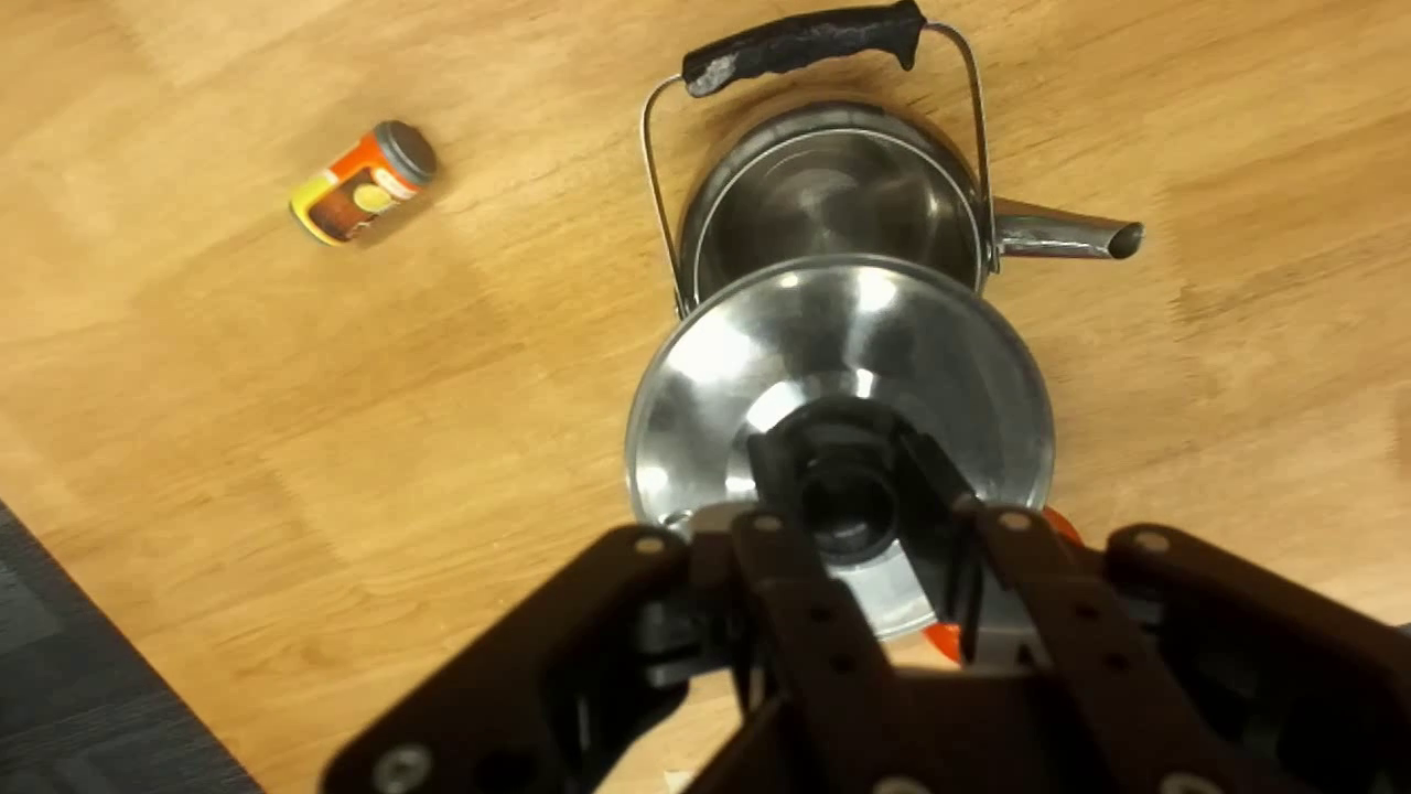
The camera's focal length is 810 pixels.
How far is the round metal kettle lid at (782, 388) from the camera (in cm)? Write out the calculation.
Real size ≈ 8.8 cm
Edge pixels: (636, 395), (1039, 376)
Size in pixels = √((1039 − 636)² + (395 − 376)²) = 403 px
Distance from the camera = focal length × real size ÷ size in pixels = 810 × 8.8 ÷ 403 = 17.7 cm
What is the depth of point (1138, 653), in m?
0.09
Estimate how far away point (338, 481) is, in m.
0.41
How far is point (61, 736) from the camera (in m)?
1.68
